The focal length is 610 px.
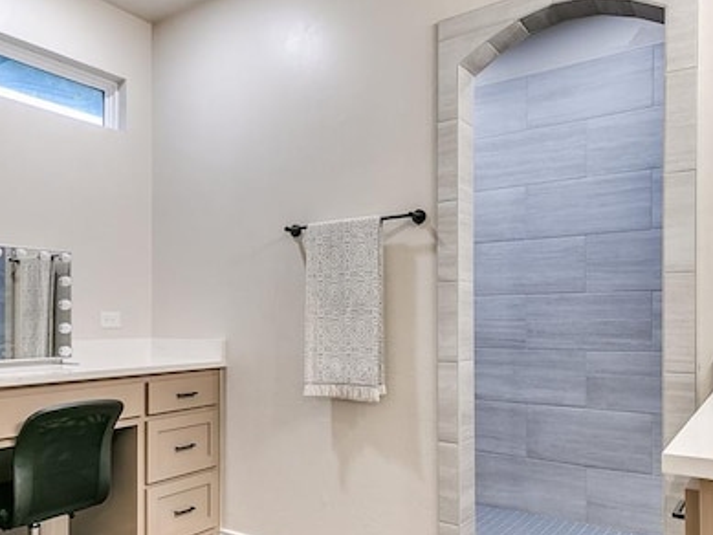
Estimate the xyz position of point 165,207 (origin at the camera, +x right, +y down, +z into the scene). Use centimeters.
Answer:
(-102, -31, 330)

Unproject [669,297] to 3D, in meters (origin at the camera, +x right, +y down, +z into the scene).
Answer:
(0.94, 0.10, 1.88)

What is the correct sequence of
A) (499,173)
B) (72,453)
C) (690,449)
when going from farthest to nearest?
(499,173), (72,453), (690,449)

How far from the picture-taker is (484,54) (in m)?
2.34

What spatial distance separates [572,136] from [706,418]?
2336 millimetres

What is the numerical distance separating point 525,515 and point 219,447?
1.73 meters

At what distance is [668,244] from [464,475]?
3.45 ft

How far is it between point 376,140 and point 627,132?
145 cm

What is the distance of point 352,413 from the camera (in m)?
2.52

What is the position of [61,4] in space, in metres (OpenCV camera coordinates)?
(-1.42, -1.25, 3.03)

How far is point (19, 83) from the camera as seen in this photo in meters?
2.91

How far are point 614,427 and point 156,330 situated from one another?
245cm

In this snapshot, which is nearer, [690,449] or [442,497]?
[690,449]

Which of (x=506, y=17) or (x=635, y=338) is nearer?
(x=506, y=17)

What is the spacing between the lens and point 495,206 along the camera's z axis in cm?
362

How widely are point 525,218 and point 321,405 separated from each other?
166 cm

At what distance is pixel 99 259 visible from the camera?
3092 millimetres

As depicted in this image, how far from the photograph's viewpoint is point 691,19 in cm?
192

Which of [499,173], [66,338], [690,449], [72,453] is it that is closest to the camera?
[690,449]

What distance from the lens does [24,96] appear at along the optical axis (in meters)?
2.93

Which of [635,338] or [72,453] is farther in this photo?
[635,338]

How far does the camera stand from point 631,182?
10.4 ft

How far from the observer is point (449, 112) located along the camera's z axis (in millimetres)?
2352
